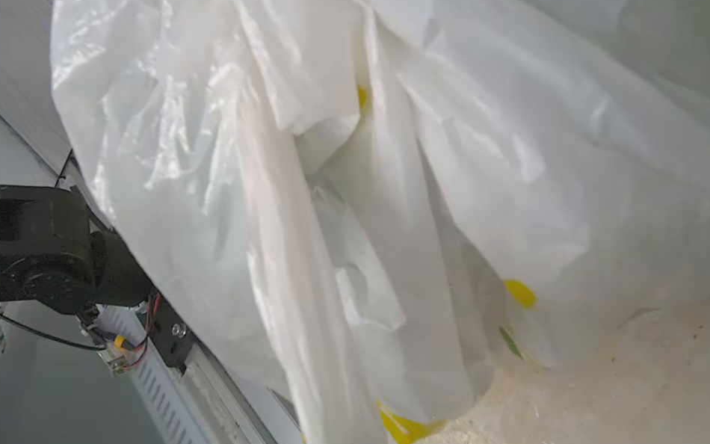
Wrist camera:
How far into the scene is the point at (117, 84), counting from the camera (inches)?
approx. 4.6in
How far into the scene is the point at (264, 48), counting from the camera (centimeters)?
approx. 8.5cm
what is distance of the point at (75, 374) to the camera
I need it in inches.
approx. 22.3in
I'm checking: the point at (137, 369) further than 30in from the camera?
no
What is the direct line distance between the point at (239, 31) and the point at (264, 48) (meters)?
approx. 0.011m
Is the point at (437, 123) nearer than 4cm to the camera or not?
no
